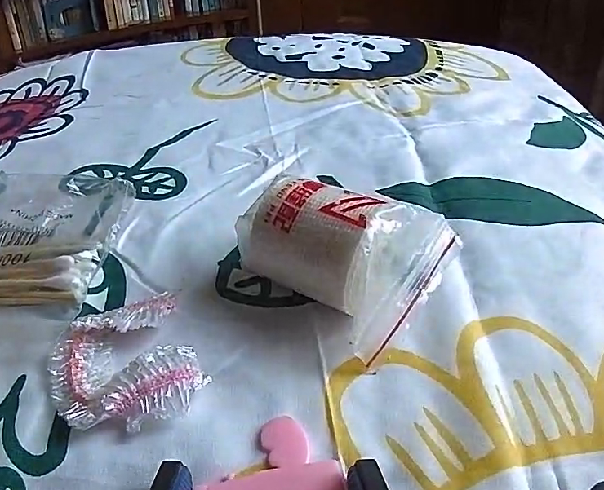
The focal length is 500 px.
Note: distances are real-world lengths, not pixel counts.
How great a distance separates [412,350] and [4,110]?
36.6 centimetres

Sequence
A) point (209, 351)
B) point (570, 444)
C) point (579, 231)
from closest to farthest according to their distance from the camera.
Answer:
point (570, 444)
point (209, 351)
point (579, 231)

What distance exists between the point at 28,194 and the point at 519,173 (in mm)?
247

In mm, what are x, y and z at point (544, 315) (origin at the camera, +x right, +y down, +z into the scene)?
(86, 22, 162)

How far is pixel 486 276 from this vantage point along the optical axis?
0.583 ft

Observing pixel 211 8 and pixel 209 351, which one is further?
pixel 211 8

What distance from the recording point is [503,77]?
0.356 metres

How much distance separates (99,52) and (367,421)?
0.411 metres

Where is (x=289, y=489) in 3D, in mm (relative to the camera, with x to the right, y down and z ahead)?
(-3, 60, 114)

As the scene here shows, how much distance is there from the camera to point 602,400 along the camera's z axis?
0.439 ft

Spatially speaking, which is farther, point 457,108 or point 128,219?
point 457,108

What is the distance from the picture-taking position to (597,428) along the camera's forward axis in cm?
12.7

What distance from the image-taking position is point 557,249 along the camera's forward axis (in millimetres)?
191

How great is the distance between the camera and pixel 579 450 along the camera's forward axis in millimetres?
121

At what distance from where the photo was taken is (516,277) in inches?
6.98

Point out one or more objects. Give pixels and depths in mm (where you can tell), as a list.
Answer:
- floral-cloth table (556, 275): 178 mm
- crinkled clear-and-pink wrapper (126, 373)

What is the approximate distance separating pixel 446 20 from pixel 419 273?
167.9 centimetres

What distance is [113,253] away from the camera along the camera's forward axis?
19.2 cm
